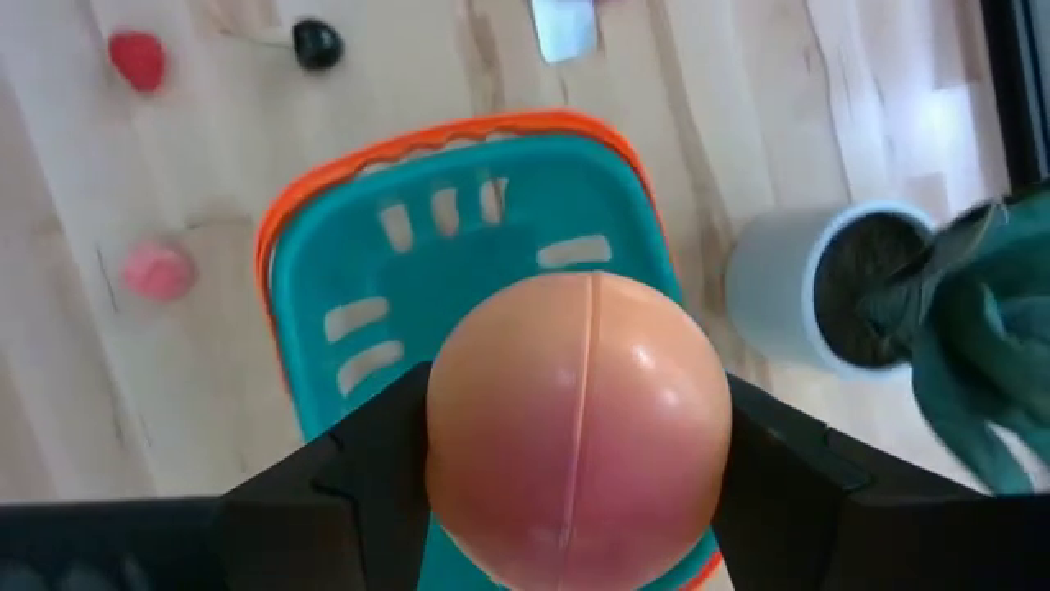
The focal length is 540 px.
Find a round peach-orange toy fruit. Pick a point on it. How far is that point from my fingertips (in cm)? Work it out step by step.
Where the fingertips would meet: at (574, 383), depth ≈ 10.9 cm
Round peach-orange toy fruit: at (578, 430), depth ≈ 7.5 cm
Ahead = object depth - fingertip depth = 7.5 - 10.9 = -3.4 cm
Right of the fingertips ≈ -0.3 cm
Down from the fingertips ≈ 0.1 cm
Distance = √(ahead² + right² + down²) = √((-3.4)² + (-0.3)² + 0.1²) = 3.4 cm
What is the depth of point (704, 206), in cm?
33.7
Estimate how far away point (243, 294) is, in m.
0.290
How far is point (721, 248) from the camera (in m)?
0.341
